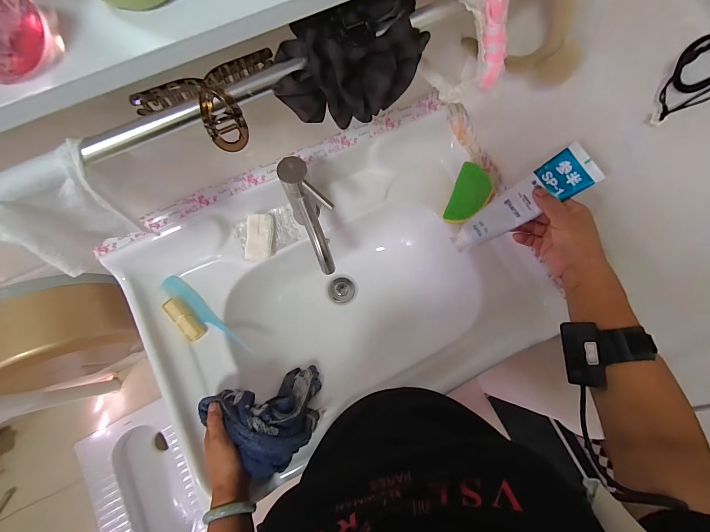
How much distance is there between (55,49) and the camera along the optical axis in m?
0.211

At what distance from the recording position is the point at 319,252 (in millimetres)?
513

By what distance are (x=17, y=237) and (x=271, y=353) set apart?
0.424 meters

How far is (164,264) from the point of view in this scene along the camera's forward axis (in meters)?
0.586

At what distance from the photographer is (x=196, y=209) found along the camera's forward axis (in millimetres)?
556

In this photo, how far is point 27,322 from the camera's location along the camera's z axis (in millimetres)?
545

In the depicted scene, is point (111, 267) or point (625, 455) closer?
point (625, 455)

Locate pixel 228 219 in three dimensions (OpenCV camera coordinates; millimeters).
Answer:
(-237, -87, 603)

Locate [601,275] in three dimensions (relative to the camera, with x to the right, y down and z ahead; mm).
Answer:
(290, 11, 381)

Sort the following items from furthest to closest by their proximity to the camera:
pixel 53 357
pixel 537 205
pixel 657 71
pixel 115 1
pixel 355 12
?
pixel 53 357 > pixel 537 205 > pixel 657 71 > pixel 355 12 > pixel 115 1

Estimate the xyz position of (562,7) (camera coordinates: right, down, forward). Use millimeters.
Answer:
(212, -265, 331)

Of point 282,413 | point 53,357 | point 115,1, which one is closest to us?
point 115,1

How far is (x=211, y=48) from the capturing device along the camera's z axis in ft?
0.774

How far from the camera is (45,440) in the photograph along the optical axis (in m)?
1.317

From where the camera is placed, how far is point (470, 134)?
2.069ft

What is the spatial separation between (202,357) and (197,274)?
0.203 meters

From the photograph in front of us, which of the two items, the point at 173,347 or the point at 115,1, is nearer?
the point at 115,1

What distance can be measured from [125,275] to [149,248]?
0.197 ft

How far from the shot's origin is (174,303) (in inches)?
22.67

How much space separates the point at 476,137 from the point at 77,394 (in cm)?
155.6

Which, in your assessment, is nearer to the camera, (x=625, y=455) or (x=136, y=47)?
(x=136, y=47)

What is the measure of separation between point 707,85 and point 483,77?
194 mm

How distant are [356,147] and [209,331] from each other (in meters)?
0.431
